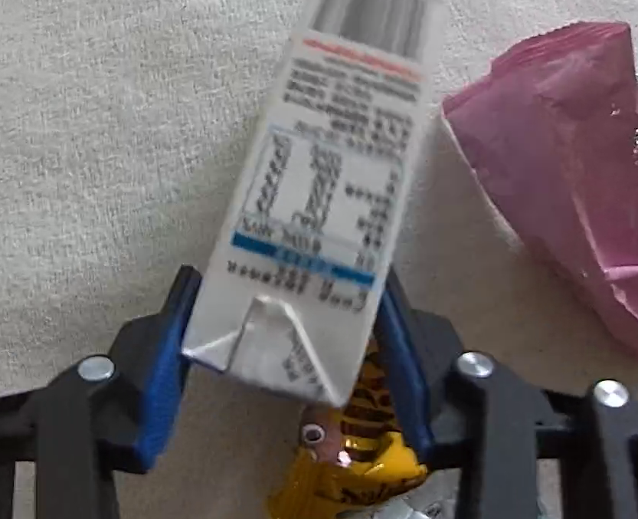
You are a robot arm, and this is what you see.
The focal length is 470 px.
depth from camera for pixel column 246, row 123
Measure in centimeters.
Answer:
15.7
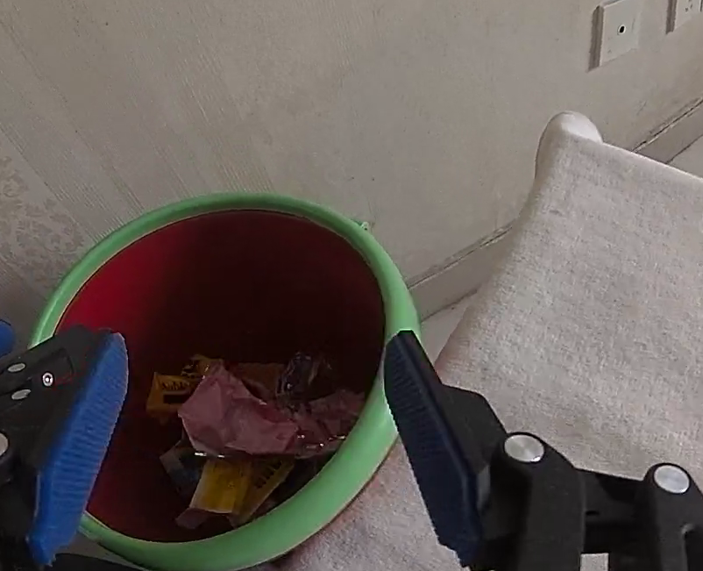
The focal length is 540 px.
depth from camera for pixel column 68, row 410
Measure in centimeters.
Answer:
7.9
